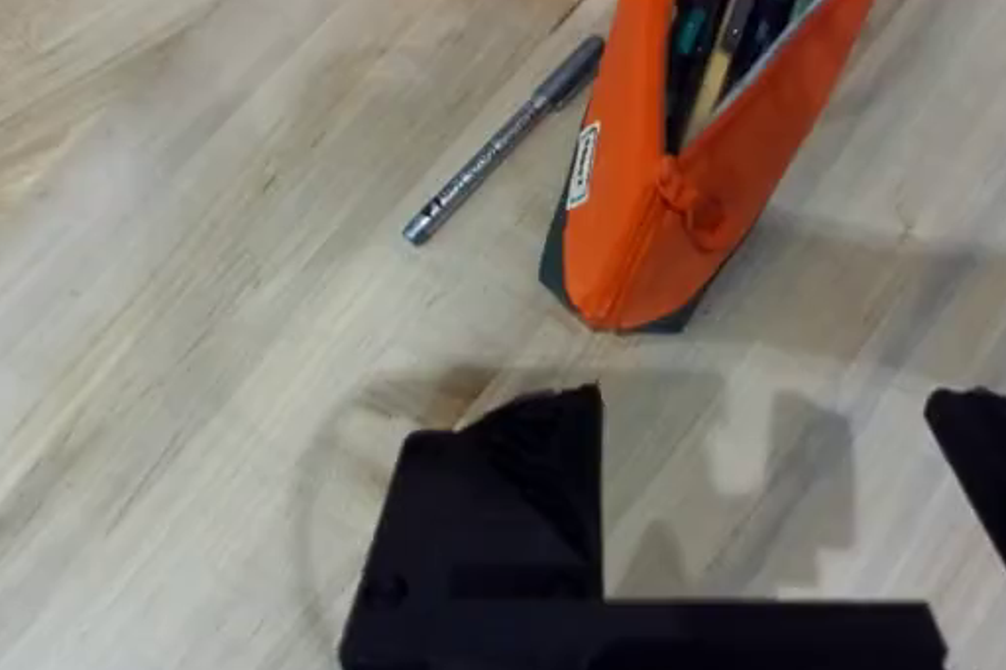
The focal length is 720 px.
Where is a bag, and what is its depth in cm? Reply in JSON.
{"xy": [708, 150], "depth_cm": 27.7}
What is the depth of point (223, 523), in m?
0.328
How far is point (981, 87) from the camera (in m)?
0.392
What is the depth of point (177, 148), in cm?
34.9
